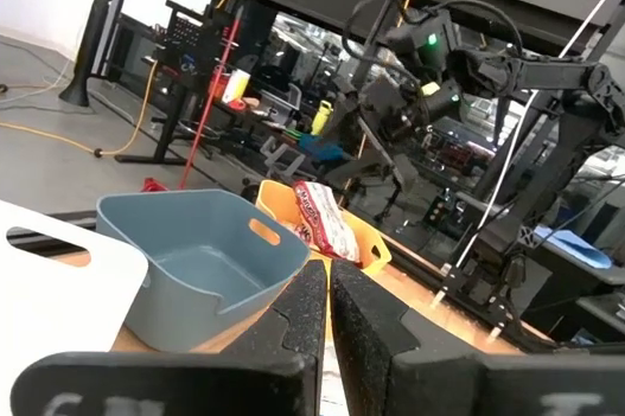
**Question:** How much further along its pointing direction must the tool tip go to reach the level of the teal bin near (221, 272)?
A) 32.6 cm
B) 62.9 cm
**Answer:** A

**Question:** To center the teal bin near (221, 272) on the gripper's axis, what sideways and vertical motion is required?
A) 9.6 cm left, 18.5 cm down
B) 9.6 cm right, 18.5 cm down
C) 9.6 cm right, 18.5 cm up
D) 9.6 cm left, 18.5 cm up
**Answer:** A

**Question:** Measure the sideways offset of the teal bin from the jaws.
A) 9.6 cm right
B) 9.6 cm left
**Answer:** B

